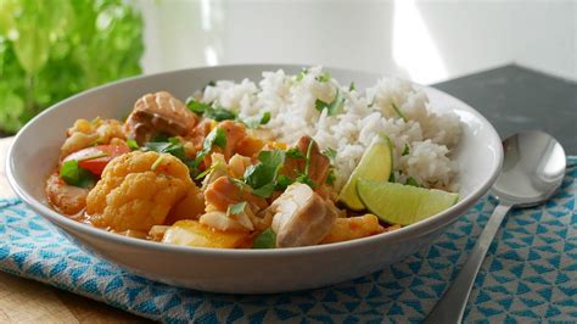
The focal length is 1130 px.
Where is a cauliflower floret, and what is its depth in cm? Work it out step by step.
Location: (138, 191)
Opposite edges: (88, 216), (186, 167)
Apparent size = sqrt((186 - 88)^2 + (216 - 167)^2) = 110 px
Physical size: about 5.2 cm
Depth = focal length * physical size / apparent size = 1130 * 5.2 / 110 = 53.4 cm
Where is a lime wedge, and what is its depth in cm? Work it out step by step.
Location: (403, 201)
Opposite edges: (359, 196), (454, 204)
Apparent size = sqrt((454 - 359)^2 + (204 - 196)^2) = 95 px
Physical size: about 4.6 cm
Depth = focal length * physical size / apparent size = 1130 * 4.6 / 95 = 54.7 cm
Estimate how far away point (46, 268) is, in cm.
53.2
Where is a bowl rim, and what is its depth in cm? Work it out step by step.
Location: (244, 253)
Opposite edges: (10, 184), (488, 188)
Apparent size = sqrt((488 - 10)^2 + (188 - 184)^2) = 478 px
Physical size: about 21.0 cm
Depth = focal length * physical size / apparent size = 1130 * 21.0 / 478 = 49.6 cm
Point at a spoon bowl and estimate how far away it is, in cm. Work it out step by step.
Location: (530, 169)
Opposite edges: (509, 204), (549, 135)
Apparent size = sqrt((549 - 509)^2 + (204 - 135)^2) = 80 px
Physical size: about 4.6 cm
Depth = focal length * physical size / apparent size = 1130 * 4.6 / 80 = 65.0 cm
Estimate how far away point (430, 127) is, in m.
0.63
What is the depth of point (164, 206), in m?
0.53
